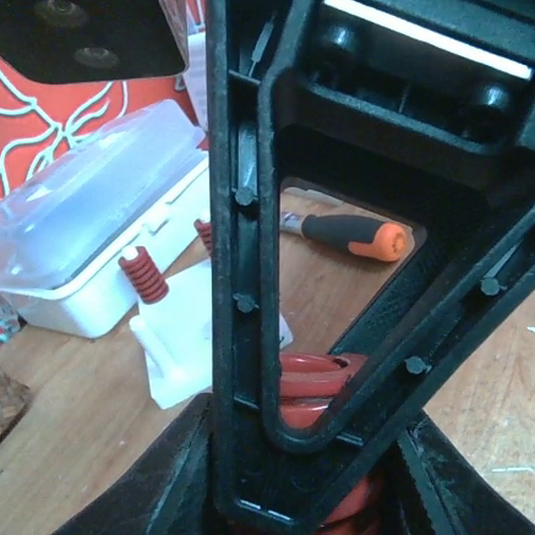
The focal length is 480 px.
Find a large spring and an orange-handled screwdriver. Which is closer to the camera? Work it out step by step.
Large spring: at (317, 382), depth ~ 8.1 cm
Orange-handled screwdriver: at (354, 235), depth ~ 43.2 cm
Compare the depths: 8.1 < 43.2
Closer to the camera: large spring
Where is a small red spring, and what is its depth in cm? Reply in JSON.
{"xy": [142, 276], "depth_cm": 45.7}
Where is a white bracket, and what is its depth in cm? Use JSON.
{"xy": [176, 339], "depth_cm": 41.8}
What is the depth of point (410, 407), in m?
0.066
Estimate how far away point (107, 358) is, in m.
0.453
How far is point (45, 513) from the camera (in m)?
0.332
